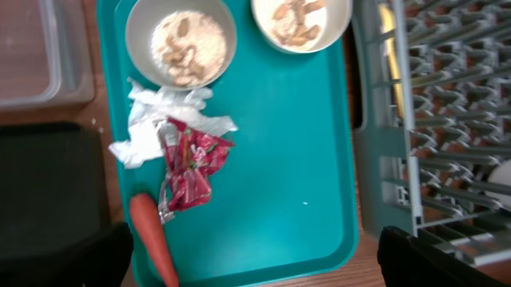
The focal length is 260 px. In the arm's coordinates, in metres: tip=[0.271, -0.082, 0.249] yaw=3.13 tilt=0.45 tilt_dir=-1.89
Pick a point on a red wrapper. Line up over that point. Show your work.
Red wrapper: at (196, 158)
Spot straight below the gripper: (227, 165)
Offset right in the image ≈ -0.036 m
Offset up in the image ≈ 0.014 m
Image right, in the arm's axes = (cos(yaw), sin(yaw)) = (cos(3.13), sin(3.13)) = (-1.000, 0.012)
Image up, in the arm's axes = (-sin(yaw), cos(yaw)) = (-0.012, -1.000)
Move = offset right × image right + offset up × image up = -0.036 × (-1.000, 0.012) + 0.014 × (-0.012, -1.000) = (0.036, -0.014) m
Goal = tip + move = (0.271, -0.082) + (0.036, -0.014) = (0.307, -0.096) m
Distance to move = √(0.036² + (-0.014)²) = 0.039 m
Lined up already (within 0.02 m)? 0.039 ≥ 0.02, so no
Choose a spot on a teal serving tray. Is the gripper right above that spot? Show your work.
Teal serving tray: at (272, 232)
Spot straight below the gripper: (227, 165)
Offset right in the image ≈ 0.063 m
Offset up in the image ≈ -0.094 m
Image right, in the arm's axes = (cos(yaw), sin(yaw)) = (cos(3.13), sin(3.13)) = (-1.000, 0.012)
Image up, in the arm's axes = (-sin(yaw), cos(yaw)) = (-0.012, -1.000)
Move = offset right × image right + offset up × image up = 0.063 × (-1.000, 0.012) + (-0.094) × (-0.012, -1.000) = (-0.062, 0.095) m
Goal = tip + move = (0.271, -0.082) + (-0.062, 0.095) = (0.209, 0.013) m
Distance to move = √((-0.062)² + 0.095²) = 0.113 m
Lined up (within 0.02 m)? 0.113 ≥ 0.02, so no
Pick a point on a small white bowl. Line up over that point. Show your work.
Small white bowl: at (334, 31)
Spot straight below the gripper: (227, 165)
Offset right in the image ≈ 0.130 m
Offset up in the image ≈ 0.173 m
Image right, in the arm's axes = (cos(yaw), sin(yaw)) = (cos(3.13), sin(3.13)) = (-1.000, 0.012)
Image up, in the arm's axes = (-sin(yaw), cos(yaw)) = (-0.012, -1.000)
Move = offset right × image right + offset up × image up = 0.130 × (-1.000, 0.012) + 0.173 × (-0.012, -1.000) = (-0.132, -0.171) m
Goal = tip + move = (0.271, -0.082) + (-0.132, -0.171) = (0.139, -0.253) m
Distance to move = √((-0.132)² + (-0.171)²) = 0.216 m
Lined up already (within 0.02 m)? 0.216 ≥ 0.02, so no
